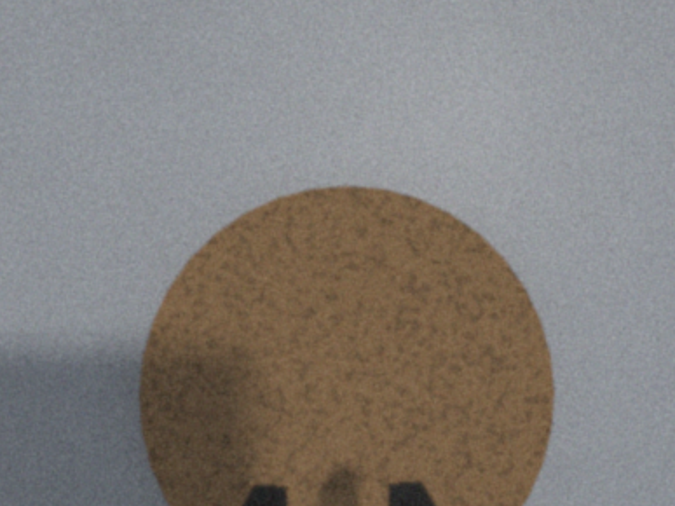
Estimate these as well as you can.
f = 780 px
Input: What's the z-distance of the coaster near (346,382) from the camera?
Output: About 182 millimeters
Input: Please estimate how far the coaster near (346,382) lies from pixel (166,335).
Output: About 43 millimeters
Input: How far off is pixel (197,203) from whoever took this picture?
Output: About 185 millimeters
Input: What is the distance between the camera and pixel (334,302)?
Output: About 182 millimeters
Input: Please report the distance between the lens and pixel (166,335).
Output: About 180 millimeters
Input: I'd like the distance from the camera to pixel (640,414).
Output: About 190 millimeters
Input: What depth does the camera see pixel (164,400) at?
Output: About 180 millimeters
